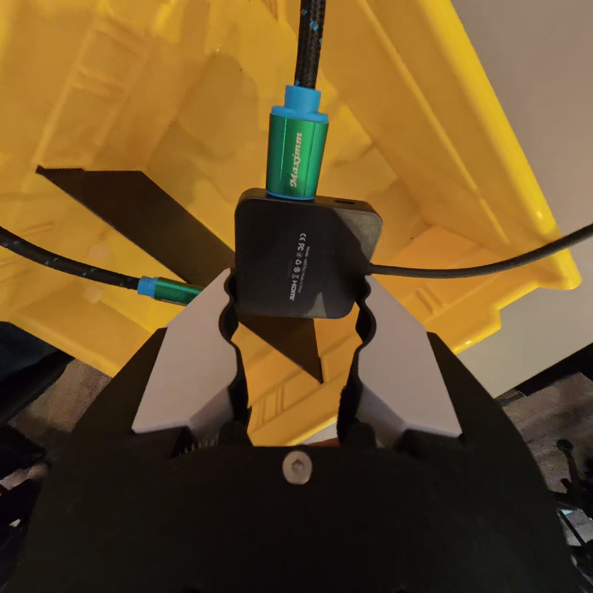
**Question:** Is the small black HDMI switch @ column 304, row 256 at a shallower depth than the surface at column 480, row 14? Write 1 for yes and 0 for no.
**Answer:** 1

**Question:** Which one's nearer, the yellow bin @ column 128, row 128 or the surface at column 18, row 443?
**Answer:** The yellow bin @ column 128, row 128.

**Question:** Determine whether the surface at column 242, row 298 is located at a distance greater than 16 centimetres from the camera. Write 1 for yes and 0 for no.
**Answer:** 0

